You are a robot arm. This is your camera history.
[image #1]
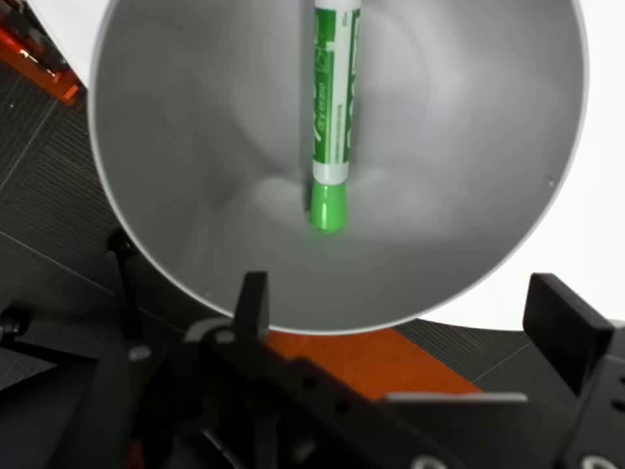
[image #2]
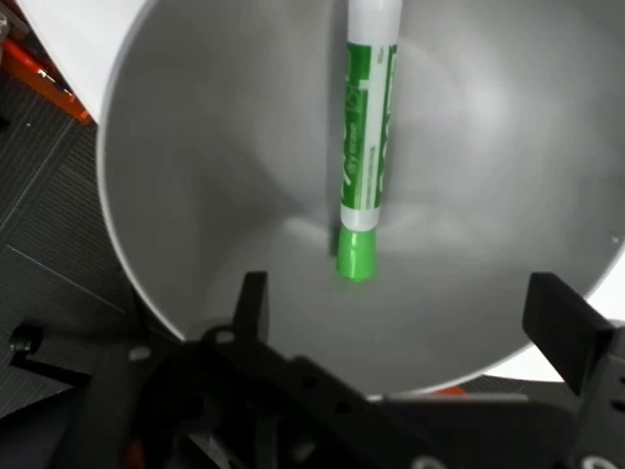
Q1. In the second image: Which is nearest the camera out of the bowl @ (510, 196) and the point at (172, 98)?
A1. The point at (172, 98).

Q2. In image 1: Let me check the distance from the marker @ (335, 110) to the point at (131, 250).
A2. 103.6 cm.

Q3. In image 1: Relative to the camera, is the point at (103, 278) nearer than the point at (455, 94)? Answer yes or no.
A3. No.

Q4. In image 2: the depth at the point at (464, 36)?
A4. 17.7 cm.

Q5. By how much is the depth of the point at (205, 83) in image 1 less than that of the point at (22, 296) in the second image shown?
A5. 96.3 cm.

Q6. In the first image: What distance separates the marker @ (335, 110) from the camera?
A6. 20.4 cm.

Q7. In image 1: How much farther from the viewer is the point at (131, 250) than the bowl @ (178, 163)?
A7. 93.2 cm.

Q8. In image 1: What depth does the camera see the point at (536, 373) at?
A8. 141.2 cm.

